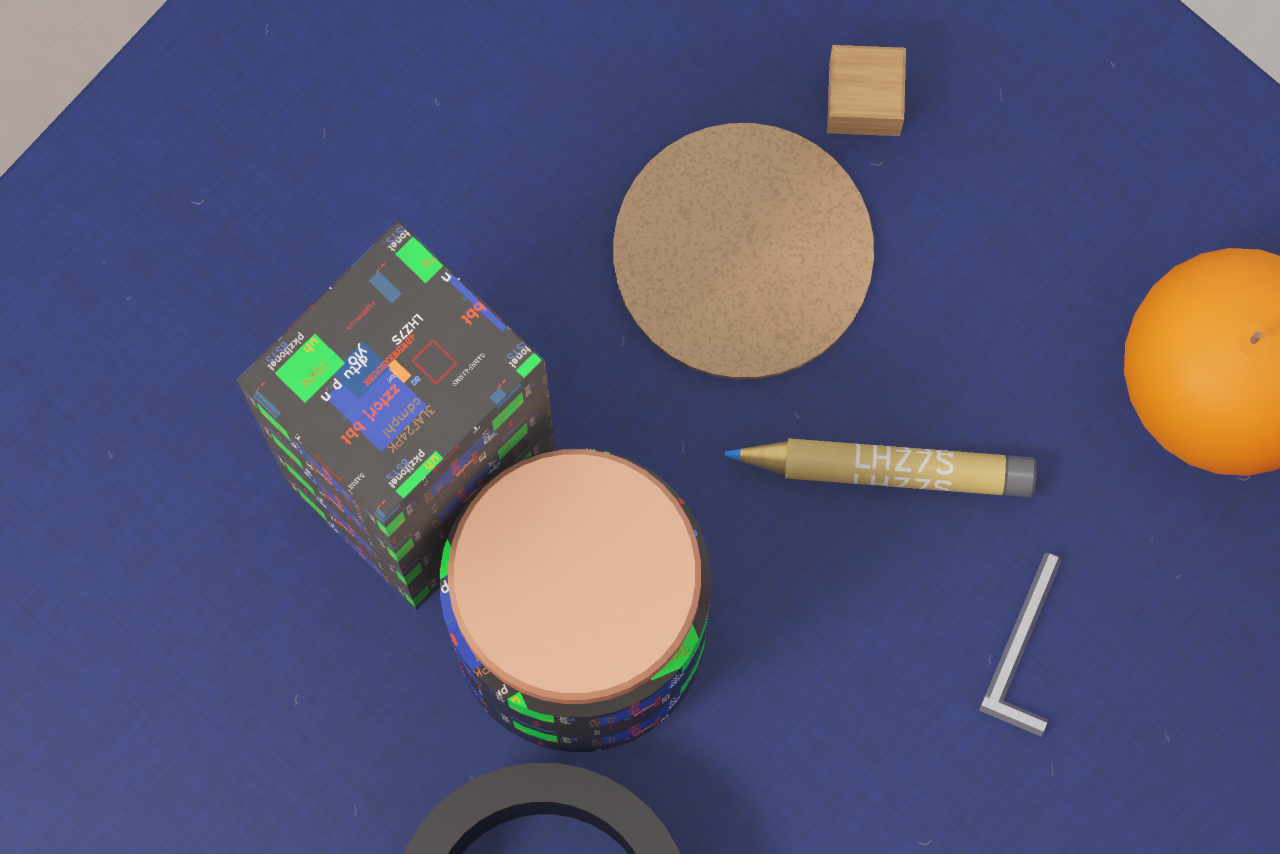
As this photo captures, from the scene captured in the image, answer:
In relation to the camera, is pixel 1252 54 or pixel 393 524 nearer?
pixel 393 524

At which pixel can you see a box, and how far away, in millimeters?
(398, 406), 1321 millimeters

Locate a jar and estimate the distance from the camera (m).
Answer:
(577, 598), 1.375 m

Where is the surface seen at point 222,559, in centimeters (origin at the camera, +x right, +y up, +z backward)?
(-14.9, -4.7, -151.3)

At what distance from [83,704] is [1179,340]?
407 mm

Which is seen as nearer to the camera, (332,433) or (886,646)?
(332,433)

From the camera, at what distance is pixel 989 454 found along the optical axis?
150.9cm

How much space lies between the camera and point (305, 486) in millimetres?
1455

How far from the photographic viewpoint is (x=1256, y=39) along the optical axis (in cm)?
238.8

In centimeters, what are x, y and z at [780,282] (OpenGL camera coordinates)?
(5.1, 5.2, -152.7)

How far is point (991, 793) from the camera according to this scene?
1.50 m

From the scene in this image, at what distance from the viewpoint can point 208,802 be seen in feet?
4.91

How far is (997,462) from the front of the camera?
1.50 metres

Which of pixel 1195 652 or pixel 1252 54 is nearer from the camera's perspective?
pixel 1195 652

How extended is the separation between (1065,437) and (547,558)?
9.29 inches

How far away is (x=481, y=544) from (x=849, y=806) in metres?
0.20

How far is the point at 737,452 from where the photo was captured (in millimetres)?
1510

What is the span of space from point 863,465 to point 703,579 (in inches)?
5.15

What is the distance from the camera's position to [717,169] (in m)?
1.53
